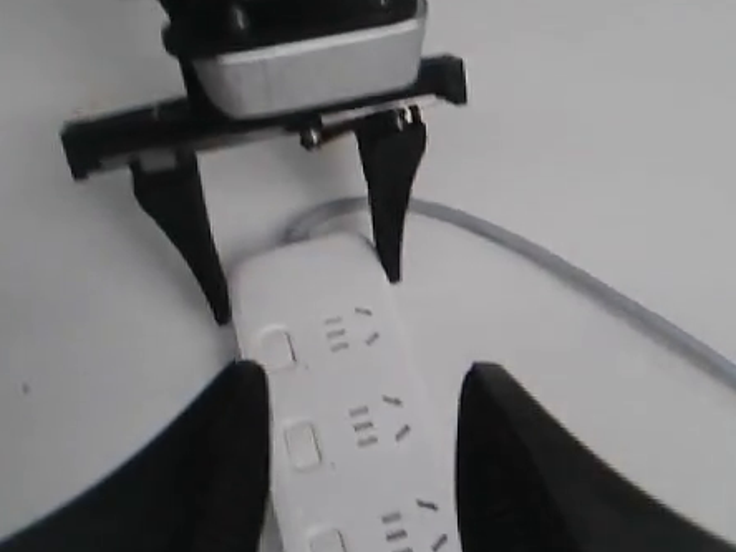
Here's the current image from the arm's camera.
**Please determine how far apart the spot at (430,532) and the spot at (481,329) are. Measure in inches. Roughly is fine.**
4 in or so.

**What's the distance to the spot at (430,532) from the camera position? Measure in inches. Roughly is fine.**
I'd estimate 12 in.

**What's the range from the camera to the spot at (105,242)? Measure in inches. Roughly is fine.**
That's 16 in.

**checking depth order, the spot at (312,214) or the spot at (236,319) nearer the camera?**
Closer: the spot at (236,319)

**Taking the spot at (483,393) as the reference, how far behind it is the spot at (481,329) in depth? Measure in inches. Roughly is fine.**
Just about 11 in.

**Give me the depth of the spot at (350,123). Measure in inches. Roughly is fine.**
Looks like 13 in.

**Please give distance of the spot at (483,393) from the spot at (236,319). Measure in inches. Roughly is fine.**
About 10 in.

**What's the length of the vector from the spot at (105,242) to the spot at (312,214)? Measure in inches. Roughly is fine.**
I'd say 4 in.

